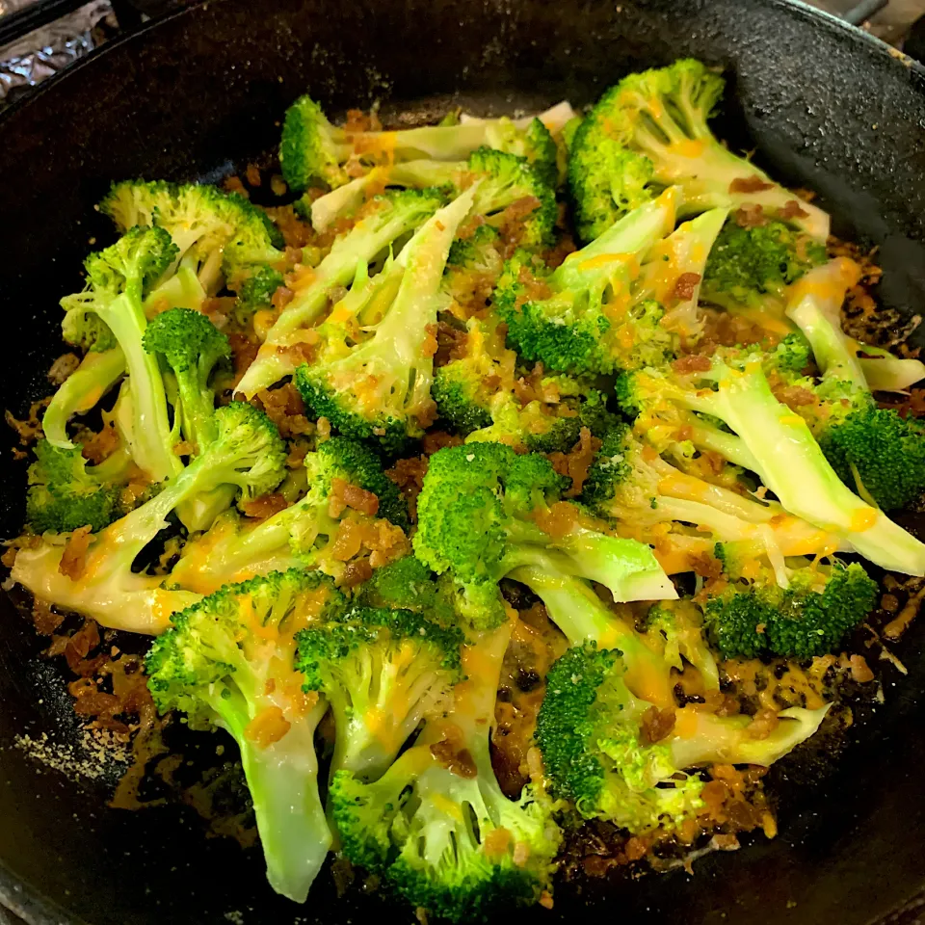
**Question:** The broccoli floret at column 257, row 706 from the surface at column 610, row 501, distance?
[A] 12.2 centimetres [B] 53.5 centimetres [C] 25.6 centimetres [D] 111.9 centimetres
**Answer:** A

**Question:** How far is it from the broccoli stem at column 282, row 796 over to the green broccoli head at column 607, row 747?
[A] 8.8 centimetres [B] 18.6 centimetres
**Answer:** A

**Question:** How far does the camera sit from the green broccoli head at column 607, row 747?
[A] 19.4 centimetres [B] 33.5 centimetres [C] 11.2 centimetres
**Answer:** B

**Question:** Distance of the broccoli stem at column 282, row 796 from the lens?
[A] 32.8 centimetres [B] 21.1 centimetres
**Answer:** A

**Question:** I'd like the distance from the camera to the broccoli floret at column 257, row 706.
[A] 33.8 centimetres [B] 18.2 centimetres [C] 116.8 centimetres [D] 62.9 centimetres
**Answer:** A

